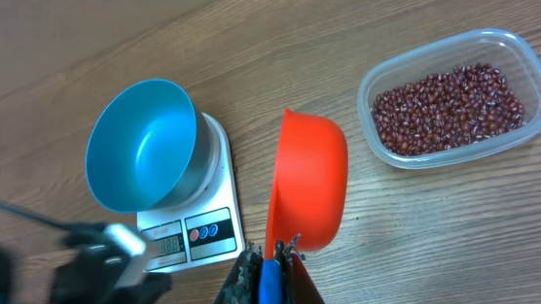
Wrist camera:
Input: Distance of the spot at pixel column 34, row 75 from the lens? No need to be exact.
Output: About 67 centimeters
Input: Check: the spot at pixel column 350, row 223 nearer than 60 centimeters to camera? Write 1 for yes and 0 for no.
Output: 1
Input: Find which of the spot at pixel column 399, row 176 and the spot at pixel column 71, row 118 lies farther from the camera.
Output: The spot at pixel column 71, row 118
